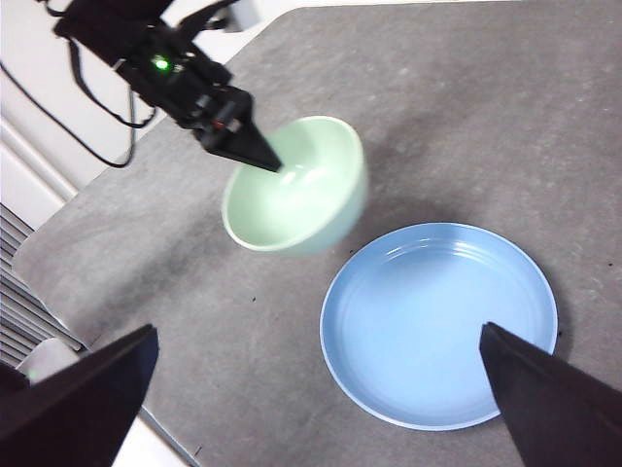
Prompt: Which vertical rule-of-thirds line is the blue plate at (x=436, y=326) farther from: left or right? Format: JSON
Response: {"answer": "left"}

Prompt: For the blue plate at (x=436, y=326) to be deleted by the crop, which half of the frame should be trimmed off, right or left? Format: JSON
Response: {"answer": "right"}

